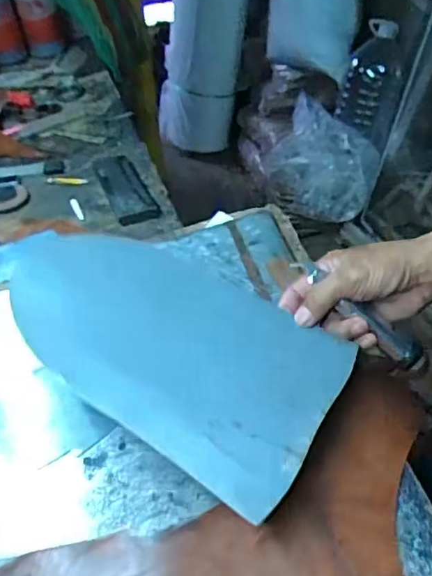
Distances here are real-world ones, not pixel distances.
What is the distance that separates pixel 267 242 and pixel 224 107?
1.68 meters

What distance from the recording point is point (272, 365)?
452 millimetres

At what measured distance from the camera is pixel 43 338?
0.48m

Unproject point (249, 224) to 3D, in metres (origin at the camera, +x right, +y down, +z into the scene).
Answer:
(0.038, -0.072, 0.631)

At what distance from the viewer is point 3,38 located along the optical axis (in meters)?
1.08

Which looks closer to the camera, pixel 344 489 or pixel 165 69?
pixel 344 489

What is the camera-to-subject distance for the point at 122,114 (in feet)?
3.08

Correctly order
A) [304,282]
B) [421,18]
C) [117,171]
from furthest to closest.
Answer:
[421,18] → [117,171] → [304,282]

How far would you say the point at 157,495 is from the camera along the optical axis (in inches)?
17.59

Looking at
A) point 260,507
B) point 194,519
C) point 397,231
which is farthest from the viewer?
point 397,231

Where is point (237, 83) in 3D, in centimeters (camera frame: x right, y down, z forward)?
(8.2, -78.0, 211.8)

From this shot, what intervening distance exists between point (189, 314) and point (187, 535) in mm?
180

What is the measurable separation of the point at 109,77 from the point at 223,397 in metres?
0.79

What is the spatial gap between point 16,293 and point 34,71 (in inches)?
27.49

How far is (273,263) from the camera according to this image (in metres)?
0.60

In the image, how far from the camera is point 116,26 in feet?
4.23

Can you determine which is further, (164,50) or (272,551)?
(164,50)

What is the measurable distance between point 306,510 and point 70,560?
0.18 meters

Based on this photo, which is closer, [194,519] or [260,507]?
[260,507]

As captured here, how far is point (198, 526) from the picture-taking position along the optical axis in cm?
42.4

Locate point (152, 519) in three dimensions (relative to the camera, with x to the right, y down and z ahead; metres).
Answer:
(-0.050, 0.184, 0.433)

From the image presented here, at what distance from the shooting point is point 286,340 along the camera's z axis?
464 mm

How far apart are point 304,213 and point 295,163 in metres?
0.17
